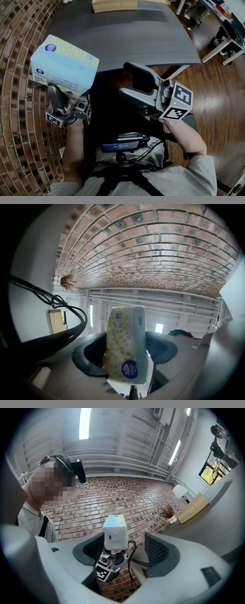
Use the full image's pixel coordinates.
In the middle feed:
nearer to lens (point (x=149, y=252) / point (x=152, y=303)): point (x=149, y=252)
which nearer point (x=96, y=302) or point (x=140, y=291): point (x=140, y=291)
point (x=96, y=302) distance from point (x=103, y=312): 0.89 m
